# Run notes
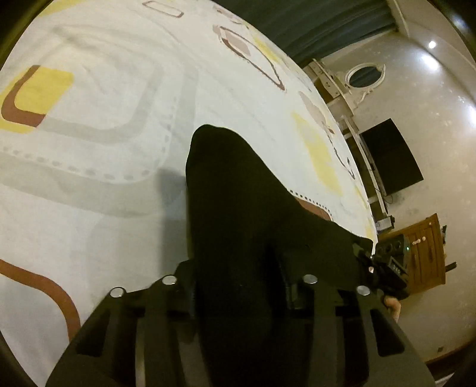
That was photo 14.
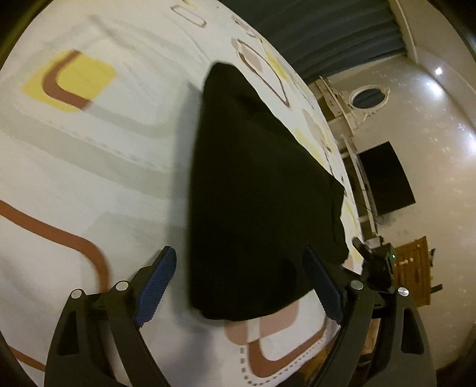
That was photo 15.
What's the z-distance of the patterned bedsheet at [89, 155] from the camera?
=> 8.7 cm.
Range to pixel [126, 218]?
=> 9.9 cm.
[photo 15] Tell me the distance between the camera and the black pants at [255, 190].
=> 14.0 cm.
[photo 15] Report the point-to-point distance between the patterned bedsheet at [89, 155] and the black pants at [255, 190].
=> 12.6 cm.
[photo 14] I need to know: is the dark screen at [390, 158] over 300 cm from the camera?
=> No.
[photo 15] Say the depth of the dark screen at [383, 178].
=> 153.8 cm.
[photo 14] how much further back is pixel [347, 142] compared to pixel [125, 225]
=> 171.6 cm.
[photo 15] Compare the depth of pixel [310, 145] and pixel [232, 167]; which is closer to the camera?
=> Pixel [232, 167].
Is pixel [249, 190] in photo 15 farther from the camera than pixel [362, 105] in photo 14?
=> No.
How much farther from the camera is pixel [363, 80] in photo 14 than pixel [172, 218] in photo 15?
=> 174.6 cm.
